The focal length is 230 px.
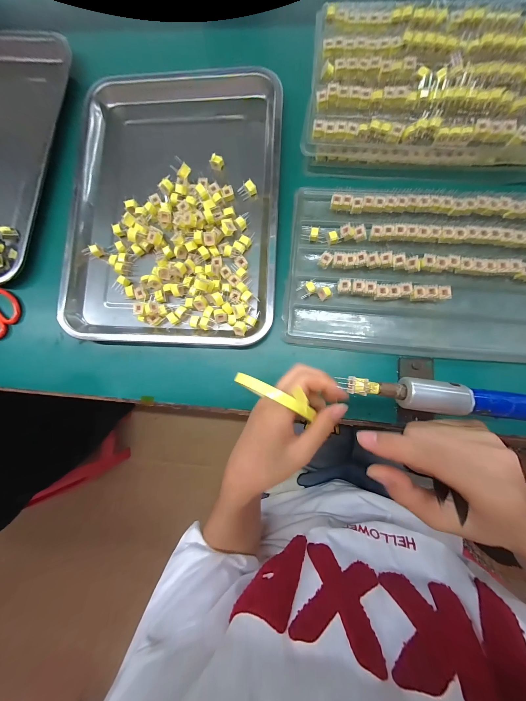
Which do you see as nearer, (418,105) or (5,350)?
(418,105)

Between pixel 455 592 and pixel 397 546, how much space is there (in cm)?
5.5

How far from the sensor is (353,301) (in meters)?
0.30

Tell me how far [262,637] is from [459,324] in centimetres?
38.0

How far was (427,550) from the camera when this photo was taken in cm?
26.9

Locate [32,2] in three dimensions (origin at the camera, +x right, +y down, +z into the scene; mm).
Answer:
(-439, -663, 443)

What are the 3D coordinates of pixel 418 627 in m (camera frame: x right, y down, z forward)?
(0.134, 0.239, 0.201)

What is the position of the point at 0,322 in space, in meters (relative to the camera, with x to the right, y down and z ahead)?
(-0.377, -0.041, 0.334)

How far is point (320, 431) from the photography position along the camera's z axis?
0.715 feet

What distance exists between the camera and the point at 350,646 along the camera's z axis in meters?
0.19

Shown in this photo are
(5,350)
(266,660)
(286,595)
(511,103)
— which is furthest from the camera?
(5,350)

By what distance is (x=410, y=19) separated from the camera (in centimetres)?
28.9

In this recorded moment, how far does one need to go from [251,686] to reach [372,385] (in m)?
0.23

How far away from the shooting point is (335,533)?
0.29 meters

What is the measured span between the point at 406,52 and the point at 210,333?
43.4 cm

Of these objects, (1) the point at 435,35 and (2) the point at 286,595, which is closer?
(2) the point at 286,595

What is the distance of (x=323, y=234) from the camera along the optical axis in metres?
0.32

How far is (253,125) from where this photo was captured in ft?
1.14

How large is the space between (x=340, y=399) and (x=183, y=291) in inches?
9.69

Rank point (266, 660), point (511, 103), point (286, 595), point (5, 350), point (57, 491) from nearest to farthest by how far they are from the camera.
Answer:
point (266, 660)
point (286, 595)
point (511, 103)
point (5, 350)
point (57, 491)

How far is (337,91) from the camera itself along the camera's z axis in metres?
0.29

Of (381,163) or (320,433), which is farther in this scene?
(381,163)

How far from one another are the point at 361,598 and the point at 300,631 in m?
0.07
